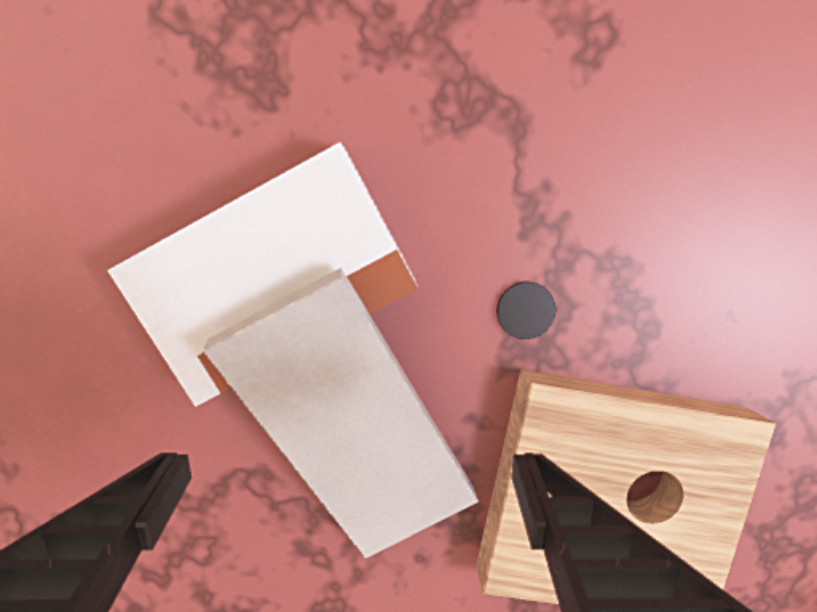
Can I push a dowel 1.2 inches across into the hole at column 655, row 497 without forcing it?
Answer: no
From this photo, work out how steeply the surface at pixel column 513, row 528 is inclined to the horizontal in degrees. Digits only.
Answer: 0
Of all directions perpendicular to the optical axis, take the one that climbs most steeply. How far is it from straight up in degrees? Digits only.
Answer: 79
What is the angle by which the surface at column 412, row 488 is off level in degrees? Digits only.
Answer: 14
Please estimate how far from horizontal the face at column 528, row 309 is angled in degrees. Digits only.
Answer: 0
